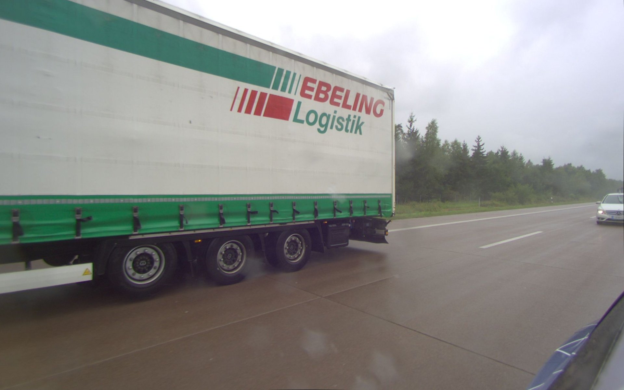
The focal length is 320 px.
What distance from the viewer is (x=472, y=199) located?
54.6m

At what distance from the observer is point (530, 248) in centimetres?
869

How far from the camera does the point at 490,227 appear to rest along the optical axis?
45.7 feet

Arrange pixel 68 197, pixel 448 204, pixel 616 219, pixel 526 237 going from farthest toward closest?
pixel 448 204, pixel 616 219, pixel 526 237, pixel 68 197

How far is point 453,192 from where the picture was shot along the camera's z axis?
171 feet

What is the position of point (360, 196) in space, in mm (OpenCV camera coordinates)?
(1179, 114, 7227)

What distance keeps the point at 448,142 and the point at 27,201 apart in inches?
3207

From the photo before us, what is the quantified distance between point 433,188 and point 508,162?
36.4 meters

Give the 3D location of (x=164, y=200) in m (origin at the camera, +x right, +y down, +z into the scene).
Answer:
(-1.96, 0.12, 4.43)

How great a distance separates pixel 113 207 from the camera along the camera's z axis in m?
4.14

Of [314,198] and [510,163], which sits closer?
[314,198]

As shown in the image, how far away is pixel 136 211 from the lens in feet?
14.1

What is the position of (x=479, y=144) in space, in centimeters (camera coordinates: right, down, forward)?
(3232, -855, 6064)

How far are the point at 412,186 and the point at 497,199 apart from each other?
16979 millimetres

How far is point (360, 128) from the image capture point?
23.9 feet

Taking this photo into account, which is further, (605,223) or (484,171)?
(484,171)

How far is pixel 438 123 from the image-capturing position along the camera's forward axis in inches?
2027

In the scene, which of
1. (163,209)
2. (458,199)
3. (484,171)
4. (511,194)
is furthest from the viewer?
(484,171)

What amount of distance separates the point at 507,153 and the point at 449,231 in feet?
250

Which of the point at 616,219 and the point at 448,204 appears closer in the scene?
the point at 616,219

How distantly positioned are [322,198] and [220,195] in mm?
2116

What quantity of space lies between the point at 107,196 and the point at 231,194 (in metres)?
1.74

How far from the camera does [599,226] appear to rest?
14798mm
